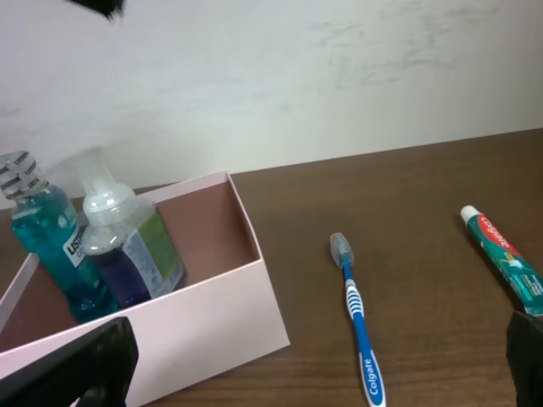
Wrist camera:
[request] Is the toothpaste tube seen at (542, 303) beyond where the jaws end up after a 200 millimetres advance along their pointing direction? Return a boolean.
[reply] false
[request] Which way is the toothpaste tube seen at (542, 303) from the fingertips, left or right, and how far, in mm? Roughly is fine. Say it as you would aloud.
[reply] right: one hundred seventy-seven millimetres
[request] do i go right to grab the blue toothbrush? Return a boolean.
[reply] true
